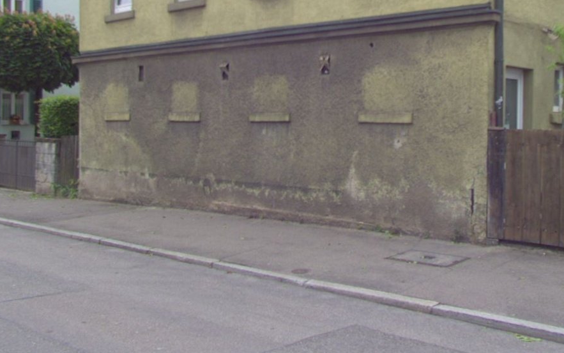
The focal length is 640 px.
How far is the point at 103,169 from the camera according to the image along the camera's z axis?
13.7 m

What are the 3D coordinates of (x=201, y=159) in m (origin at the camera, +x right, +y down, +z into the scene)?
(-1.45, -0.30, 11.53)

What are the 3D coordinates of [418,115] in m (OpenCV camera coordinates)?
(1.85, -0.80, 8.56)

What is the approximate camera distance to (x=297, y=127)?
10030mm

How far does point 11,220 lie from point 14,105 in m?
10.3

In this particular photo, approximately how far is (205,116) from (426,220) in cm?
465

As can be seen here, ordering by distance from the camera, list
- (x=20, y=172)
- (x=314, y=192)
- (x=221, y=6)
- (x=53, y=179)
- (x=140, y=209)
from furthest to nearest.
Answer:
(x=20, y=172)
(x=53, y=179)
(x=140, y=209)
(x=221, y=6)
(x=314, y=192)

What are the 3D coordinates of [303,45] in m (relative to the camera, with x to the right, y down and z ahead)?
(0.34, -1.98, 9.82)

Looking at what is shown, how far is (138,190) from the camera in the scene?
1287 centimetres

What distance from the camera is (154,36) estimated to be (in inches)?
485

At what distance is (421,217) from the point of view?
8642 millimetres

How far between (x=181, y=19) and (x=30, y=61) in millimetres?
8060

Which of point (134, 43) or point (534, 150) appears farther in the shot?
point (134, 43)

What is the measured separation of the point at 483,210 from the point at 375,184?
1611 mm

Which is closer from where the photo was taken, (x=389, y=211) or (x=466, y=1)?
(x=466, y=1)

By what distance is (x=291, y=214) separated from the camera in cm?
1019

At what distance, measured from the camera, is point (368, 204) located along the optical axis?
362 inches

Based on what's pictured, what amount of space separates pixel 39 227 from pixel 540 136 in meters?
7.93

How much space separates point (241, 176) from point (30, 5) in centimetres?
1359

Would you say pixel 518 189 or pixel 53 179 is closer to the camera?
pixel 518 189

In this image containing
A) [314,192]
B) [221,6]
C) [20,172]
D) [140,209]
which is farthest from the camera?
[20,172]

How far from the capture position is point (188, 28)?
11.6 meters

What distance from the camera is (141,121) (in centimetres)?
1274
